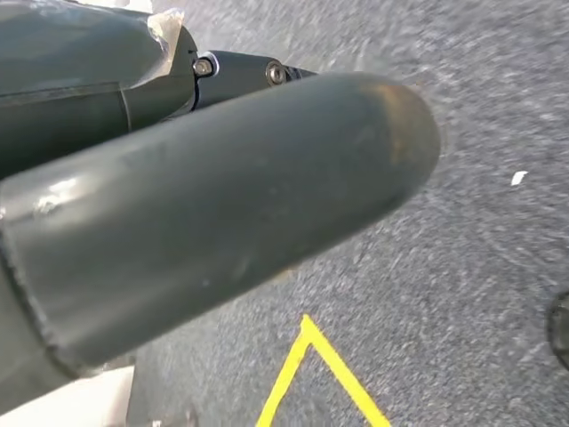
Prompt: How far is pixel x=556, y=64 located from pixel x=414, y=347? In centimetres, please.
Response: 38.2 centimetres

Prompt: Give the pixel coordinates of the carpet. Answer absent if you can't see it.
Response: x=516, y=107

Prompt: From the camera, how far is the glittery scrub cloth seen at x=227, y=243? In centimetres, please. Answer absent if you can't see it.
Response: absent

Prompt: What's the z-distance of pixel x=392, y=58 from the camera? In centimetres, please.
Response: 57.1 centimetres

